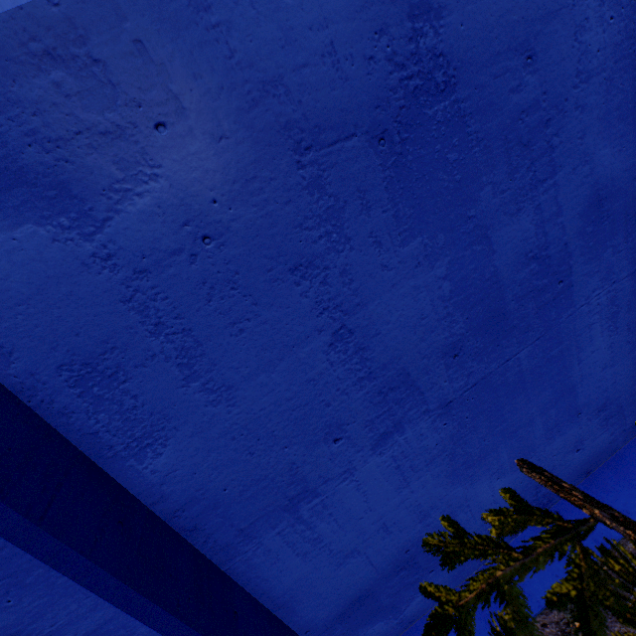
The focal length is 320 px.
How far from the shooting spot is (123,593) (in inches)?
54.4

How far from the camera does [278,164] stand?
154cm

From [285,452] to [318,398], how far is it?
0.41 metres

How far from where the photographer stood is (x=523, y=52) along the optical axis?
1.80 meters

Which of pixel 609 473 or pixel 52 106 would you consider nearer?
pixel 52 106

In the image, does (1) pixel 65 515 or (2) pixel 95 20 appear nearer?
(2) pixel 95 20

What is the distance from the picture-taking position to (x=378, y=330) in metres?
2.01

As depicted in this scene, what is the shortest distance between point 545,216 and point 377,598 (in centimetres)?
341

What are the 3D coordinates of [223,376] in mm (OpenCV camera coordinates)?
(-521, 319, 1747)

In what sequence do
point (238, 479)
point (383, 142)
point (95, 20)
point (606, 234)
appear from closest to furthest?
1. point (95, 20)
2. point (383, 142)
3. point (238, 479)
4. point (606, 234)

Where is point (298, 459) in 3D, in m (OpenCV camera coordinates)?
(-0.13, 0.93, 2.08)

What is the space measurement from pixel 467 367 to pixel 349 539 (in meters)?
1.61

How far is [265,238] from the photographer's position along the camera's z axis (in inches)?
63.6

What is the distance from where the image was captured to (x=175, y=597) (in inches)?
63.4

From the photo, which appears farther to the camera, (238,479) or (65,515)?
(238,479)

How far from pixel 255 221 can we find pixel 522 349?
7.44 ft

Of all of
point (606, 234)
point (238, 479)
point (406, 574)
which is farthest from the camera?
point (406, 574)

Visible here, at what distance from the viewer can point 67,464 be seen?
148cm

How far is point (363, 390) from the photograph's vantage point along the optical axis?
210 cm

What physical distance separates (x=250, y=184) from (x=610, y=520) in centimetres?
160

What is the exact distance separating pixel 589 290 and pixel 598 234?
454mm

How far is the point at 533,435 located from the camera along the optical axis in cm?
291

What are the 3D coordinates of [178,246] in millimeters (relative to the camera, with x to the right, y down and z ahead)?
(-655, -333, 1492)
